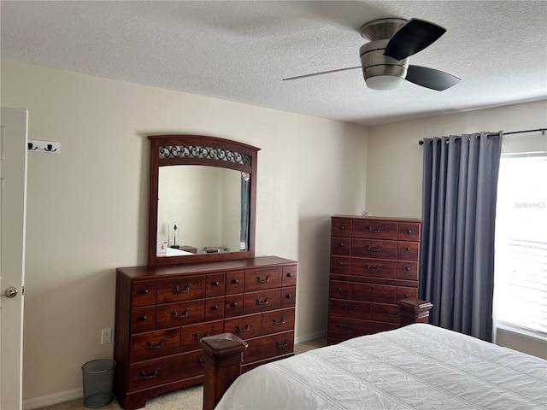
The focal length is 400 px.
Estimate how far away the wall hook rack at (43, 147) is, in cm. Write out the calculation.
Opposite edges: (27, 145), (60, 148)
Actual span ≈ 24.3 cm
Span in pixels = √((60 − 27)² + (148 − 145)²) = 33 px
Depth = focal length × actual span / span in pixels = 400 × 24.3 / 33 = 294.5 cm
